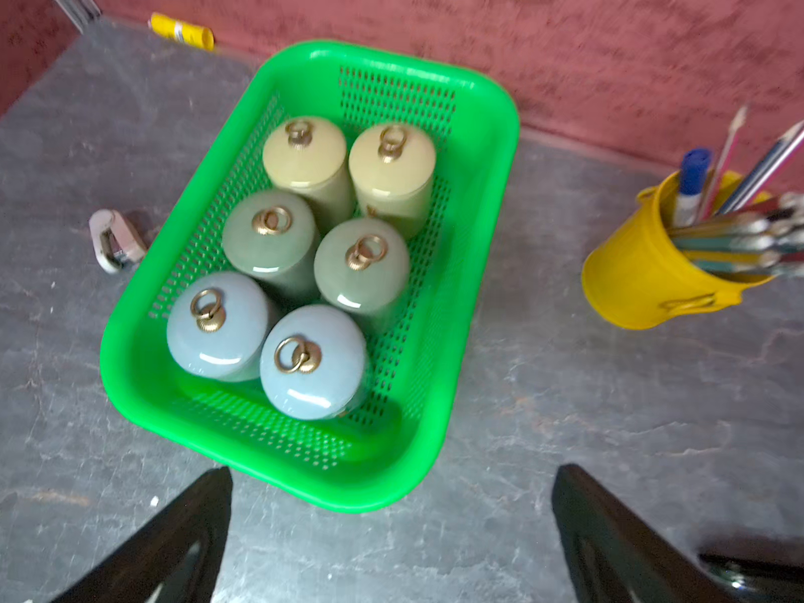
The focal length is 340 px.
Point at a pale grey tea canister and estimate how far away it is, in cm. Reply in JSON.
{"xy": [224, 315], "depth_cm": 26.4}
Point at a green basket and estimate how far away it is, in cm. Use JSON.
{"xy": [351, 463], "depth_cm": 25.7}
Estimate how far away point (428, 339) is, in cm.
30.4
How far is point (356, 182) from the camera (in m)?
0.31
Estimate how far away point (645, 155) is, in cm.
43.0
